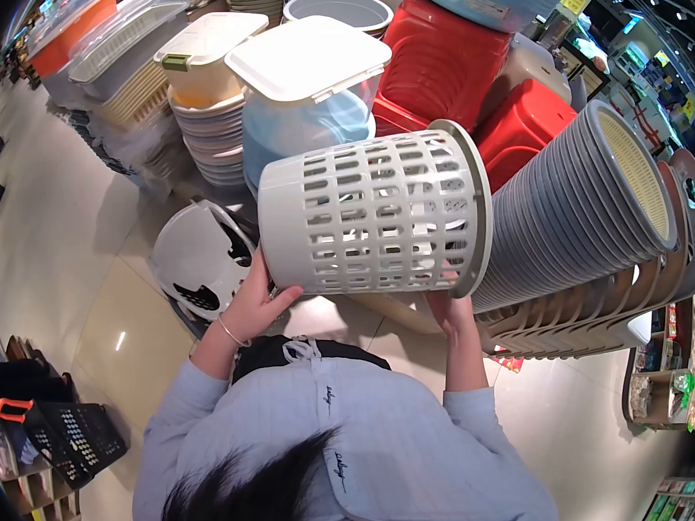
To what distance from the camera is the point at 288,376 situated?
0.29 meters

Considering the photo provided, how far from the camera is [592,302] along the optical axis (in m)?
0.45

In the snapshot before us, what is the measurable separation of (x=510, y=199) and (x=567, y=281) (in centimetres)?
19.5

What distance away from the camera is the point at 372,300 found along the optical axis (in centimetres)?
141.8

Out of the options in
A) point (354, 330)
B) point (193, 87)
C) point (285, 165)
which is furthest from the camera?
point (354, 330)

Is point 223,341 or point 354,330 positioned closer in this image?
point 223,341

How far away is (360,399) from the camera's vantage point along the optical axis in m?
0.27

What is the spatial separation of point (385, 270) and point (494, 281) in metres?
0.40

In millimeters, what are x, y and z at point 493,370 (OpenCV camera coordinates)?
(864, 662, 1417)

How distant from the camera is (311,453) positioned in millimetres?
193

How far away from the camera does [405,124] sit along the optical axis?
711mm

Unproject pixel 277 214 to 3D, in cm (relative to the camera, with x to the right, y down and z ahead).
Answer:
(-7.5, -4.9, 28.8)

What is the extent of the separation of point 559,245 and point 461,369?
255 mm

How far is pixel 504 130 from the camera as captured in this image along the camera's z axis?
0.58 m

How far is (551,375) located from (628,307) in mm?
1435

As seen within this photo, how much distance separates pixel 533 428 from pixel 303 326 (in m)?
1.73

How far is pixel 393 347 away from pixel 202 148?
1.22m

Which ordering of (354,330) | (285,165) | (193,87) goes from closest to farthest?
(285,165) < (193,87) < (354,330)

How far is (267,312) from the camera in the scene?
0.32 meters

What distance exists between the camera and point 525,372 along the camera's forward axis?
1402 mm

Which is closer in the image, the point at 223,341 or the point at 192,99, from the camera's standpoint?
the point at 223,341

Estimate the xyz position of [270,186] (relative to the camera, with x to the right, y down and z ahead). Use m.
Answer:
(-0.085, -0.080, 0.290)
